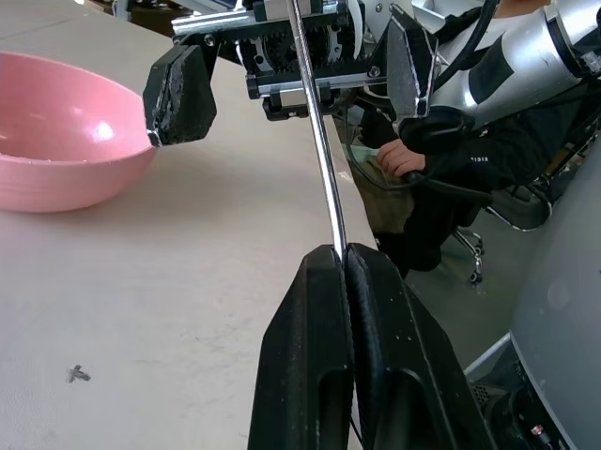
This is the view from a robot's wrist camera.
Roughly how far is point (x=188, y=77) from point (x=38, y=219) in the actual scene? Answer: 145 mm
From where this photo was taken, how far away is point (x=236, y=226)? Answer: 286 mm
Which one's nearer, point (x=38, y=219) or point (x=132, y=413)? Answer: point (x=132, y=413)
Quick one: depth of point (x=112, y=379)? Answer: 164 mm
